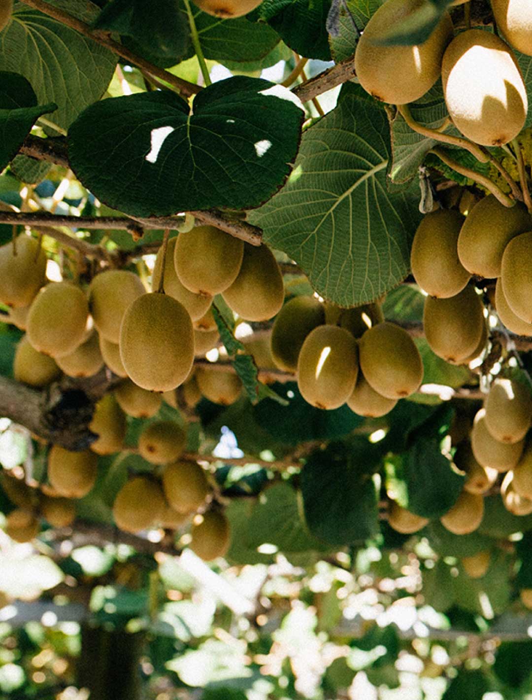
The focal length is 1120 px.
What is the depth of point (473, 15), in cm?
66.9
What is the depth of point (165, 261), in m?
0.860
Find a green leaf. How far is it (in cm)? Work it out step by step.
Location: (188, 148)
Endpoints: (71, 162), (299, 133)
Size in pixels = √((299 − 71)² + (162 − 133)²) = 230 px
True size ≈ 14.5 cm
Depth = focal length × true size ÷ size in pixels = 1120 × 14.5 ÷ 230 = 70.6 cm
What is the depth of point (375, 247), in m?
0.902
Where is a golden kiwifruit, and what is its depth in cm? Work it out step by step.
Location: (483, 88)
Endpoints: (467, 31), (500, 144)
Size in pixels = √((500 − 467)² + (144 − 31)²) = 118 px
True size ≈ 6.5 cm
Depth = focal length × true size ÷ size in pixels = 1120 × 6.5 ÷ 118 = 61.7 cm
